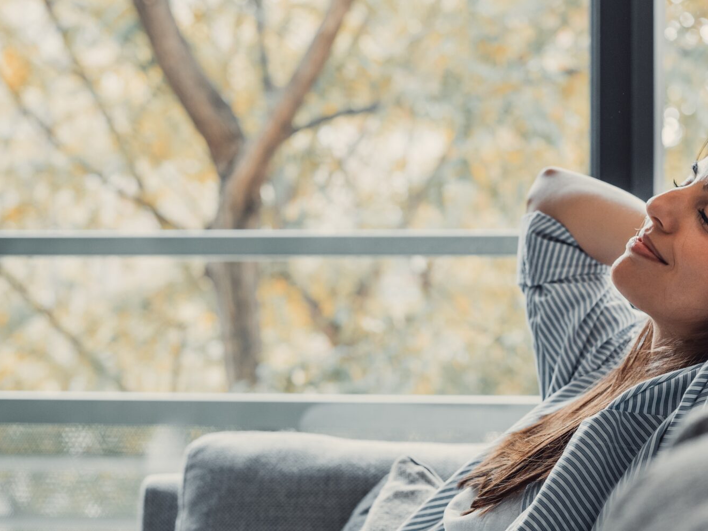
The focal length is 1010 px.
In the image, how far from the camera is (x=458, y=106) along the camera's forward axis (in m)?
2.23

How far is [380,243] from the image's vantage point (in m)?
2.20

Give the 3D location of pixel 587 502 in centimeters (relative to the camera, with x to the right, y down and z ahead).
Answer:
(23, 24, 98)

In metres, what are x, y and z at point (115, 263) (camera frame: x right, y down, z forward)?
(-0.54, 0.00, 2.36)

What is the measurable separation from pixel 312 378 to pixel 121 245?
0.51m

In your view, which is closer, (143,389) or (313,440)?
(313,440)

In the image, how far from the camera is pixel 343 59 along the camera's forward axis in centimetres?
232

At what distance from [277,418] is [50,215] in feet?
2.42

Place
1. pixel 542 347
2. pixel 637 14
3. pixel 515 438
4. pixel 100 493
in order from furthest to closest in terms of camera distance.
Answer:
1. pixel 100 493
2. pixel 637 14
3. pixel 542 347
4. pixel 515 438

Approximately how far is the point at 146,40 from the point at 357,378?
3.02 ft

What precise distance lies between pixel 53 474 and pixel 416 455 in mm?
1048

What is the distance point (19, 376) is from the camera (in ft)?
7.80

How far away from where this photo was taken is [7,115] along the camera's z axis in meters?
2.42

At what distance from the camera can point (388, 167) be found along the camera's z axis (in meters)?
2.31

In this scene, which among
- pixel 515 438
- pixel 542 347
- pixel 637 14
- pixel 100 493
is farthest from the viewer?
pixel 100 493

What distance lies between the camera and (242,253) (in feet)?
7.50

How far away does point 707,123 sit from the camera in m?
1.94

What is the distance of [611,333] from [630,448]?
0.42 m

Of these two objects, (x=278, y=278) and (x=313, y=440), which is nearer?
(x=313, y=440)

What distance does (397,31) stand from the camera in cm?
226

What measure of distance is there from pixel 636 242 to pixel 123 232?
1.39 m

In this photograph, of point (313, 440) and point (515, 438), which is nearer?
point (515, 438)

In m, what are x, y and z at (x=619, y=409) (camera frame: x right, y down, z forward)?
(0.28, 0.15, 1.03)
